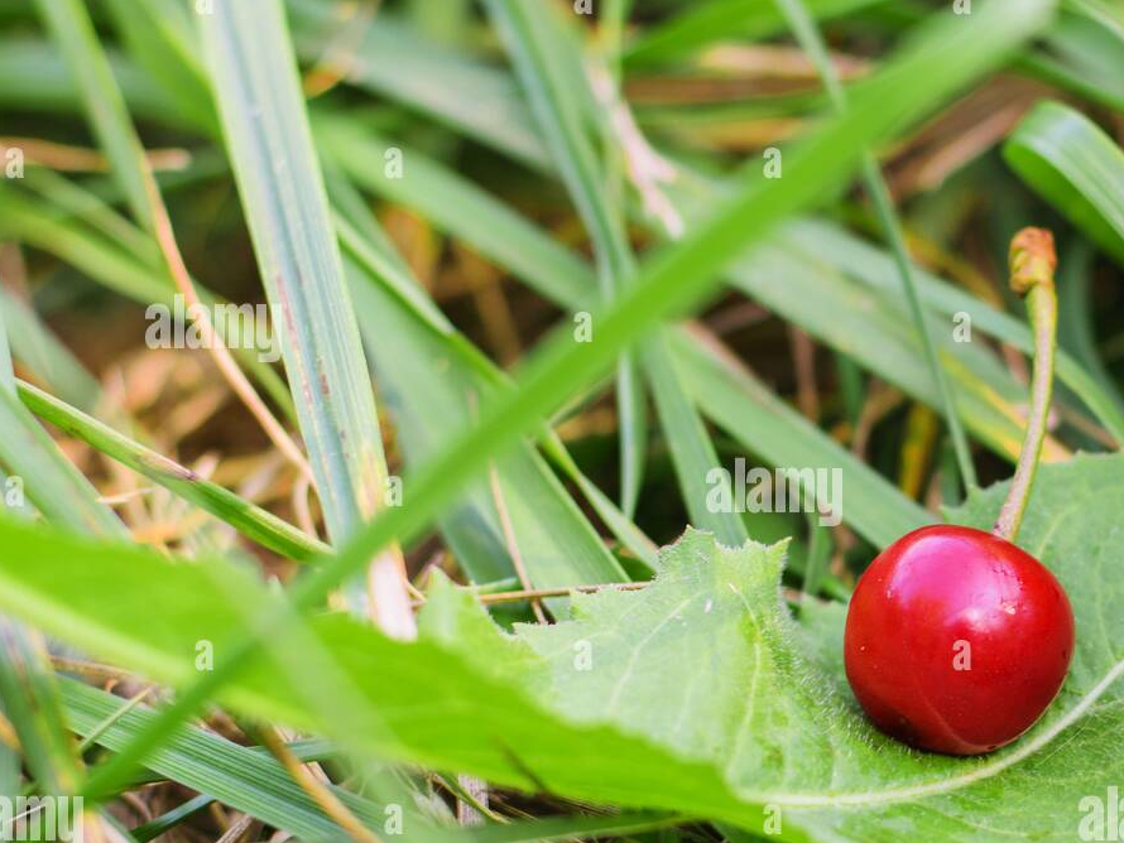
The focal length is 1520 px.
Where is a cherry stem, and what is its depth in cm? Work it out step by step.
Pixel: (1043, 321)
Opposite edges: (1014, 542), (1041, 230)
Apparent size = sqrt((1041 - 1014)^2 + (542 - 230)^2) = 313 px
Actual size: about 3.0 cm
Distance = focal length * actual size / apparent size = 1520 * 3.0 / 313 = 14.6 cm
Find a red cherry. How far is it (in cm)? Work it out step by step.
Pixel: (956, 640)
Opposite edges: (846, 669), (1070, 608)
Apparent size = sqrt((1070 - 846)^2 + (669 - 608)^2) = 232 px
Actual size: about 1.9 cm
Distance = focal length * actual size / apparent size = 1520 * 1.9 / 232 = 12.4 cm
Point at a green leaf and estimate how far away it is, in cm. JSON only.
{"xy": [1085, 743], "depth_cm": 12.8}
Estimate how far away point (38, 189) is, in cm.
20.1
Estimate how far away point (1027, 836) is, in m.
0.120
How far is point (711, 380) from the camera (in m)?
0.172
